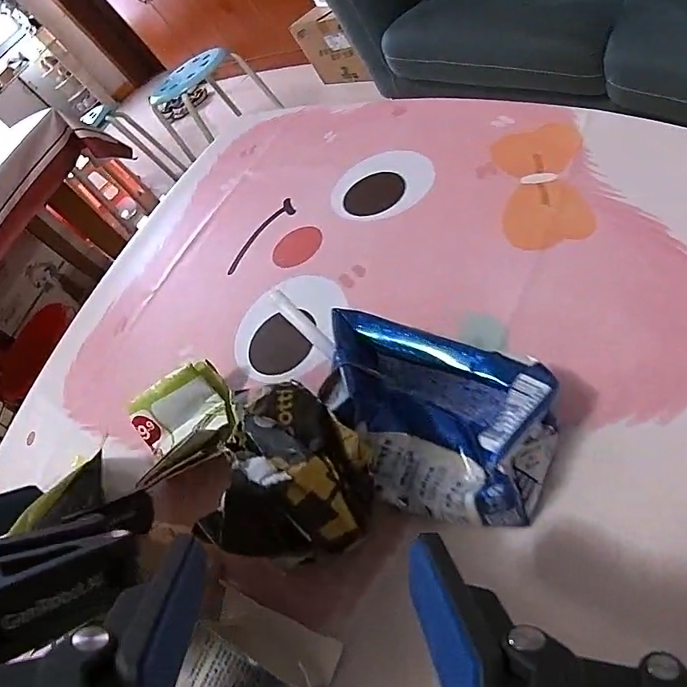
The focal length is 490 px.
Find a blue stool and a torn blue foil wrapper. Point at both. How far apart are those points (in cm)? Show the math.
Blue stool: at (200, 65), depth: about 124.7 cm
Torn blue foil wrapper: at (457, 423), depth: about 16.8 cm
Offset across the image: about 119.2 cm
Depth offset = 124.7 - 16.8 = 107.9 cm
Total distance = sqrt(offset across the image^2 + depth offset^2) = sqrt(119.2^2 + 107.9^2) = 160.8 cm
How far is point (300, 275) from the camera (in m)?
0.277
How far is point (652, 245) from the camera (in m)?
0.180
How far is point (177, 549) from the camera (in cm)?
10.7
